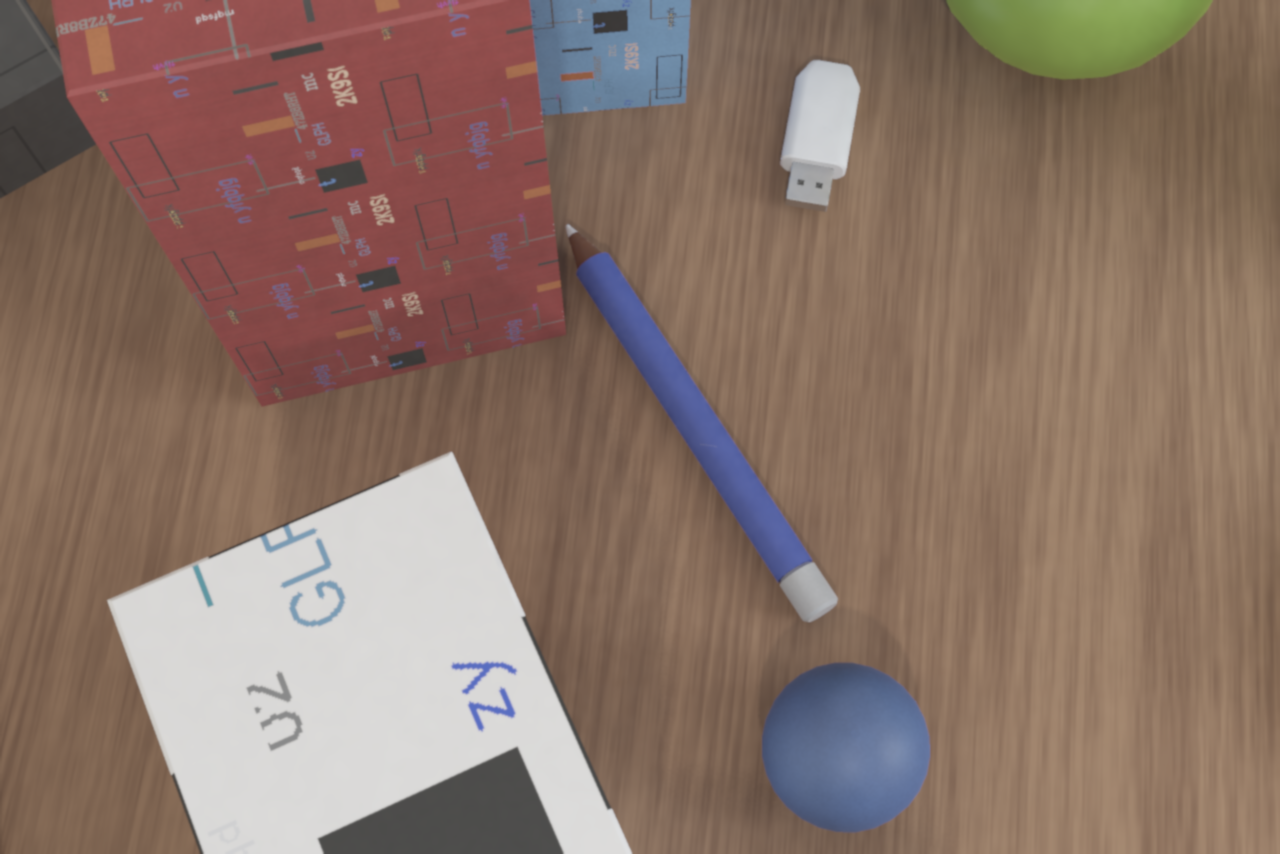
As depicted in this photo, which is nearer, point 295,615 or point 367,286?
point 295,615

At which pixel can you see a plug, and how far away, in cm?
(819,132), 47.7 cm

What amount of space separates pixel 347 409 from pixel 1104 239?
219 mm

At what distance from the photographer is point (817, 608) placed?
43.0 centimetres

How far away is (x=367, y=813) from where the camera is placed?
27.5 cm

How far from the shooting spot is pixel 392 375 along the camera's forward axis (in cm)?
46.2

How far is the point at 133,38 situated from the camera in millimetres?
306

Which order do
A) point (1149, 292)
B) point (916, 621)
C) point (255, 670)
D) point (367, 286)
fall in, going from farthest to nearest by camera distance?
1. point (1149, 292)
2. point (916, 621)
3. point (367, 286)
4. point (255, 670)

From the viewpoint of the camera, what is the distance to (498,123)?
1.149 feet

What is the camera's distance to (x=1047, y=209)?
479mm

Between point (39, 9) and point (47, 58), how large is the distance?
0.059 m

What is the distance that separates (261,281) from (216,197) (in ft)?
0.140

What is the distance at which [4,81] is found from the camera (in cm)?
45.0

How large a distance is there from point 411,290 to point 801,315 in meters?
0.115

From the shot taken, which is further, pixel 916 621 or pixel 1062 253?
pixel 1062 253

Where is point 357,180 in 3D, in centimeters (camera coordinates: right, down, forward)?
(-6.0, -5.3, 35.7)

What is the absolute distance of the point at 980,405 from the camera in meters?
0.460

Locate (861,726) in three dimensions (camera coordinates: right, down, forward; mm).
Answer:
(52, 70, 390)
